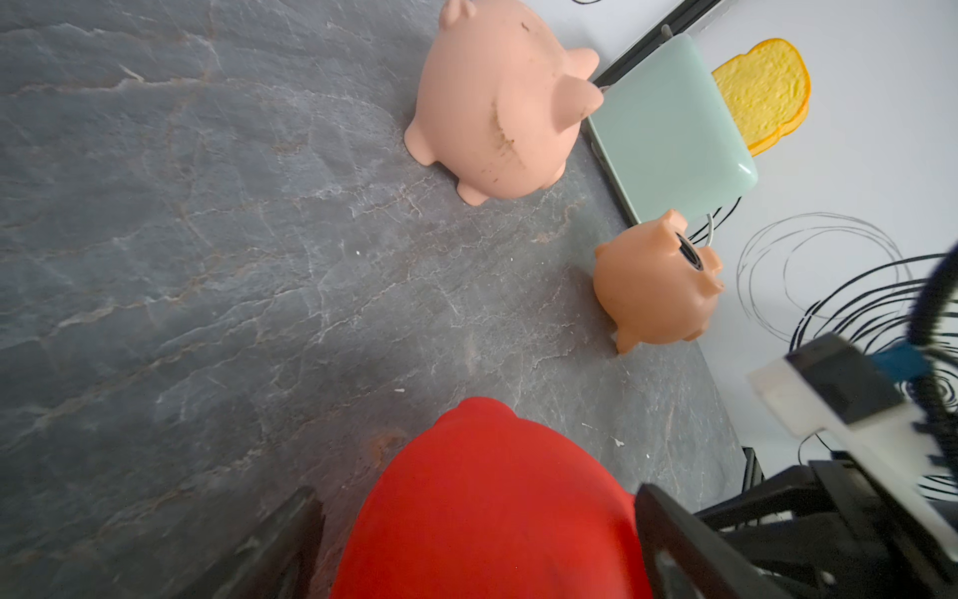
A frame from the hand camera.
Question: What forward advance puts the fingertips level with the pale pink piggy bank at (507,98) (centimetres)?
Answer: 15.8

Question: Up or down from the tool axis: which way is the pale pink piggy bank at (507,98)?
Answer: up

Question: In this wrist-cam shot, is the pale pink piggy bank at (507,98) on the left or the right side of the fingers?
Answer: right

